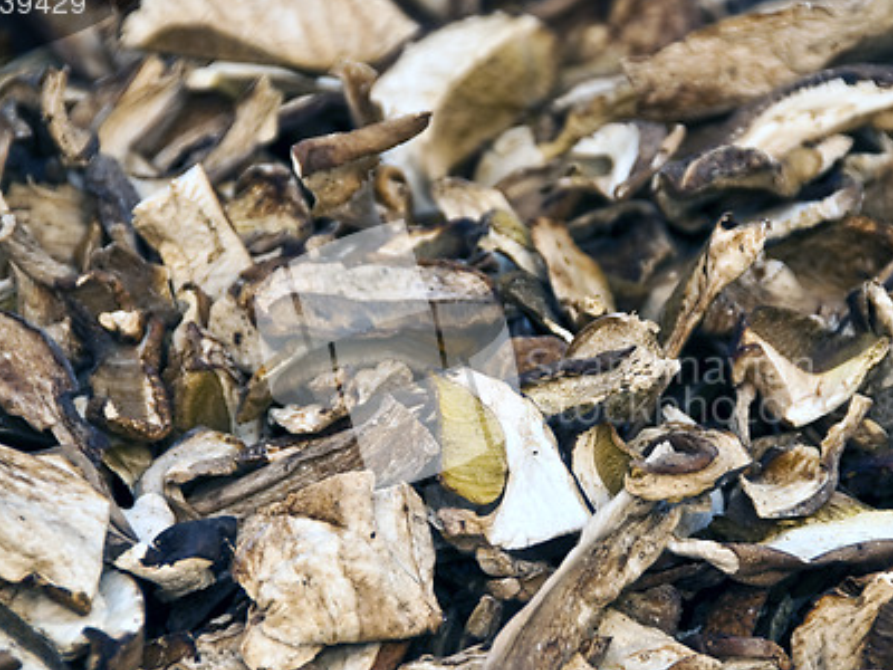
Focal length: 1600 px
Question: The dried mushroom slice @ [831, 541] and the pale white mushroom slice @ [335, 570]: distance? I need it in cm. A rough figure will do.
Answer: About 8 cm.

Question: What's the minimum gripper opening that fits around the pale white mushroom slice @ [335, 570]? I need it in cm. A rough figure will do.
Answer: Best guess: 3 cm.

